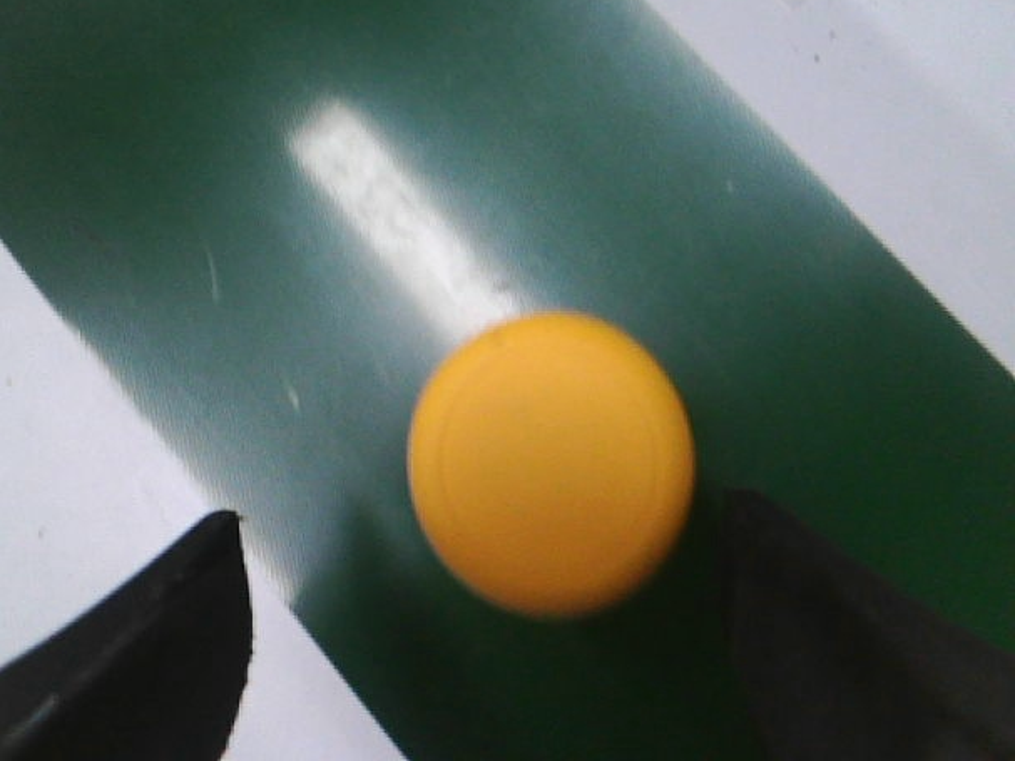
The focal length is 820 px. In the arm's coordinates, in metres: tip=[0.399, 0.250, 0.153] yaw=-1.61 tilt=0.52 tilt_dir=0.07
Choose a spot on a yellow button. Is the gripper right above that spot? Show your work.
Yellow button: at (552, 455)
Where the gripper would land: (496, 566)
Error right in the image ≈ 0.008 m
Error up in the image ≈ 0.015 m
Image right, in the arm's axes = (cos(yaw), sin(yaw)) = (cos(-1.61), sin(-1.61)) = (-0.039, -0.999)
Image up, in the arm's axes = (-sin(yaw), cos(yaw)) = (0.999, -0.039)
Move = error right · image right + error up · image up = 0.008 · (-0.039, -0.999) + 0.015 · (0.999, -0.039) = (0.015, -0.009) m
Goal = tip + move = (0.399, 0.250) + (0.015, -0.009) = (0.414, 0.241) m
Length of the move = √(0.015² + (-0.009)²) = 0.017 m
Lined up (within 0.02 m)? 0.017 < 0.02, so yes
